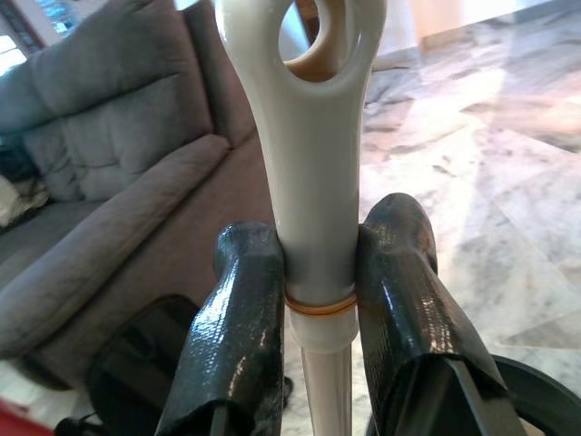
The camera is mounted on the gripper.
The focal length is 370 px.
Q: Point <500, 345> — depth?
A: 80.3 cm
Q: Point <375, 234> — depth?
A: 8.5 cm
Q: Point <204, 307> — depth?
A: 7.4 cm
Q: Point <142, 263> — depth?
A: 82.8 cm
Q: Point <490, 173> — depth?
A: 124.9 cm
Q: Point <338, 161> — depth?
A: 7.5 cm
